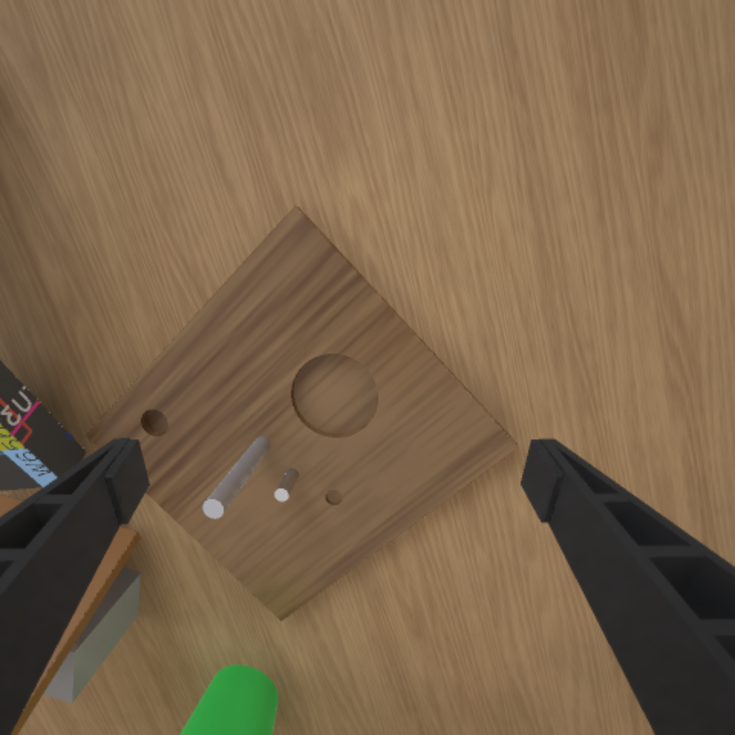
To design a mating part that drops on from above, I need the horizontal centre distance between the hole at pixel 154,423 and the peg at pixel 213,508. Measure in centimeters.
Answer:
6.1
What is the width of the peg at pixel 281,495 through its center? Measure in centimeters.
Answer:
0.7
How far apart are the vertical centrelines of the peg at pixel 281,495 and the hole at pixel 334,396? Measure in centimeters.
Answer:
5.1
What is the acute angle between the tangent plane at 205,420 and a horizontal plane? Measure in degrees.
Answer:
0
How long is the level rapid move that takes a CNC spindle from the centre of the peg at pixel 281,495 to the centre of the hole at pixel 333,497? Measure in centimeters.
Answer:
2.6
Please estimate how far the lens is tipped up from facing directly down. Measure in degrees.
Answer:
15
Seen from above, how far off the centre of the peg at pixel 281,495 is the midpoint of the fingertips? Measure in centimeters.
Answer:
7.2
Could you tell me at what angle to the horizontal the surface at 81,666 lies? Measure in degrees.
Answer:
89
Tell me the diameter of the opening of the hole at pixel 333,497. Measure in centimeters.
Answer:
1.0
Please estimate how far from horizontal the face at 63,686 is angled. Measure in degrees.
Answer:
0
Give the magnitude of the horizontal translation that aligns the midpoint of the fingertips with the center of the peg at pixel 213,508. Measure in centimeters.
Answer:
7.1
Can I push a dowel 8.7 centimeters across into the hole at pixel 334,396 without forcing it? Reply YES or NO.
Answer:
NO
